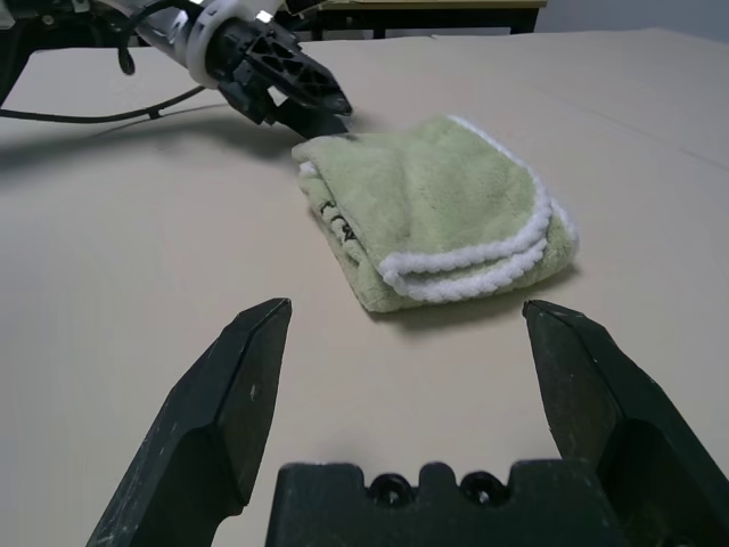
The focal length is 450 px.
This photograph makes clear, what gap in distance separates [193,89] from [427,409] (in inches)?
16.07

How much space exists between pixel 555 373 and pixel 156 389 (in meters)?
0.145

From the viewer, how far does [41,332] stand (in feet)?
0.623

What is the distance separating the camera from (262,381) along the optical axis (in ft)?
0.339

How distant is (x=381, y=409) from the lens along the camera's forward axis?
6.85 inches

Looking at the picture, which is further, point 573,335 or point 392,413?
point 392,413

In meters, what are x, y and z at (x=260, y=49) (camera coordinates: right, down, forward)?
(-0.071, -0.166, 0.318)

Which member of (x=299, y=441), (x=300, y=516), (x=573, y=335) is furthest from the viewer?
(x=299, y=441)

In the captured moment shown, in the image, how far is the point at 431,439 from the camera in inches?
6.53

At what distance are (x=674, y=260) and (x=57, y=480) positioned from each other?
1.060 ft

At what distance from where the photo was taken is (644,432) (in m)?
0.076

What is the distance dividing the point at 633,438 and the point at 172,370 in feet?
0.534

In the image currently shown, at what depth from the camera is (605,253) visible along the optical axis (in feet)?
0.876

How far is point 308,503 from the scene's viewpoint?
0.062 metres

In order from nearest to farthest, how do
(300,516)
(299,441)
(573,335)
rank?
(300,516) → (573,335) → (299,441)

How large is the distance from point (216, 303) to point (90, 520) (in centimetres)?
10.0

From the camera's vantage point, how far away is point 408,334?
0.204m

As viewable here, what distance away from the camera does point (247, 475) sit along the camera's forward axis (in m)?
0.092

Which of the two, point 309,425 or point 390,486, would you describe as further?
point 309,425

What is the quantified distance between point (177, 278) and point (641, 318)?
0.234 meters

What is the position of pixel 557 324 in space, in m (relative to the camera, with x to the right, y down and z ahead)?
(0.047, 0.010, 0.106)

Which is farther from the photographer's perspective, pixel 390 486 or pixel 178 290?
pixel 178 290

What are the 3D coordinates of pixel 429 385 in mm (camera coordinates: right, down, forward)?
(29, 43, 184)
